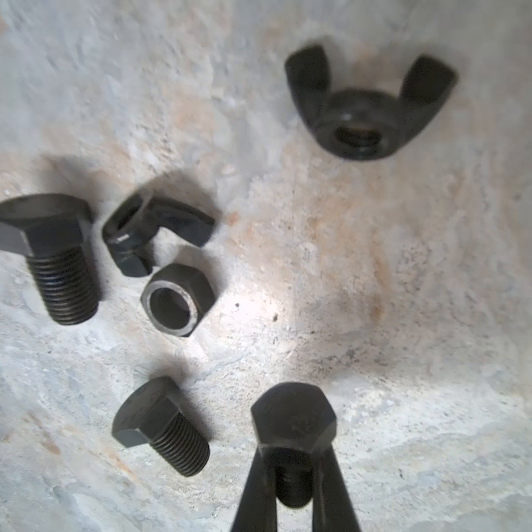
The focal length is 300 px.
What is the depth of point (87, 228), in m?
0.099
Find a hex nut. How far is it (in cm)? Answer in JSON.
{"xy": [177, 299], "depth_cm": 10.4}
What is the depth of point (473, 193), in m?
0.080
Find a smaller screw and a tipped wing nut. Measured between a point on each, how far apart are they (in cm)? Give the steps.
Smaller screw: at (162, 426), depth ≈ 11.4 cm
Tipped wing nut: at (154, 231), depth ≈ 8.7 cm
Gap across the image ≈ 6.6 cm
Depth gap = 11.4 − 8.7 = 2.7 cm
Straight-line distance = √(gap across the image² + depth gap²) = √(6.6² + 2.7²) = 7.1 cm
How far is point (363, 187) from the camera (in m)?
0.085
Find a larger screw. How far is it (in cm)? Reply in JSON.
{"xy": [43, 257], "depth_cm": 9.3}
